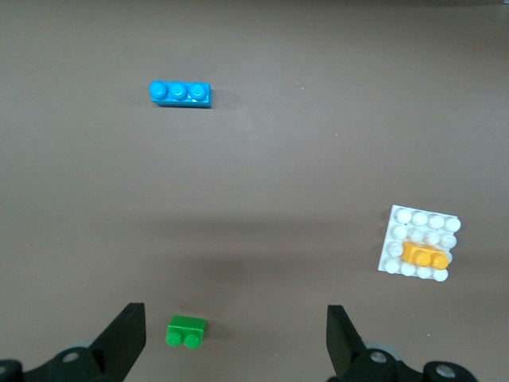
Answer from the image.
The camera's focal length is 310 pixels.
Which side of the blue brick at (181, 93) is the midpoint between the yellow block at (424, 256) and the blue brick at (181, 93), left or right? right
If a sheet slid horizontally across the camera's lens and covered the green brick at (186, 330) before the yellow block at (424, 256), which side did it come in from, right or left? left
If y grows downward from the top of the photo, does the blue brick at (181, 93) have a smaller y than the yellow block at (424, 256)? yes
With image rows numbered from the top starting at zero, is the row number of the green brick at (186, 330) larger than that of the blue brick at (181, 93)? yes
